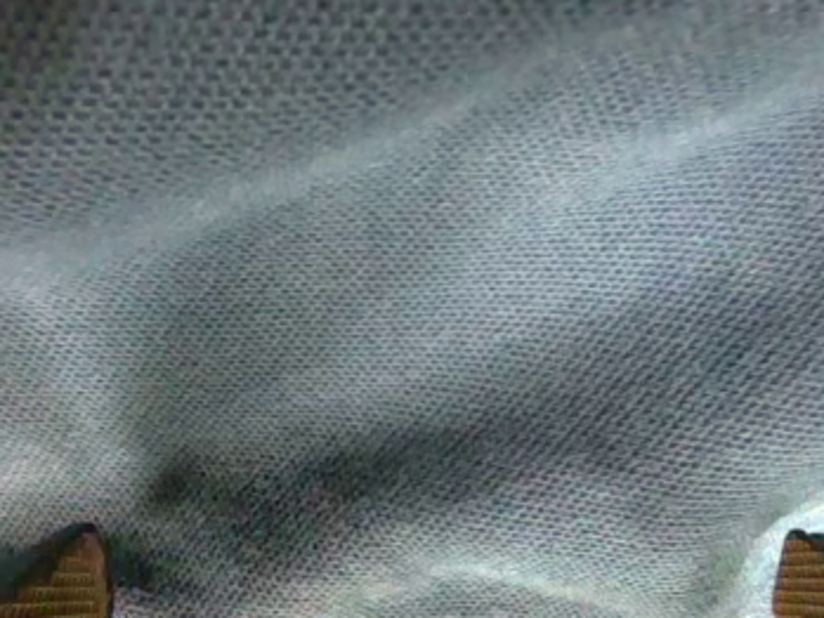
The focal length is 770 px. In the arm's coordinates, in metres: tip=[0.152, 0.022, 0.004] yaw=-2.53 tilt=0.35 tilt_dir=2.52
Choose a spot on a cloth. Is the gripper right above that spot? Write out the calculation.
Cloth: at (449, 234)
Going straight down, the gripper lands at: (449, 482)
Gap right in the picture ≈ 0.001 m
Gap up in the picture ≈ 0.037 m
Picture right, in the arm's axes = (cos(yaw), sin(yaw)) = (cos(-2.53), sin(-2.53)) = (-0.819, -0.574)
Picture up, in the arm's axes = (-sin(yaw), cos(yaw)) = (0.574, -0.819)
Move = gap right * picture right + gap up * picture up = 0.001 * (-0.819, -0.574) + 0.037 * (0.574, -0.819) = (0.020, -0.031) m
Goal = tip + move = (0.152, 0.022) + (0.020, -0.031) = (0.172, -0.009) m
Distance to move = sqrt(0.020^2 + (-0.031)^2) = 0.037 m
Lined up (within 0.02 m)? 0.037 >= 0.02, so no
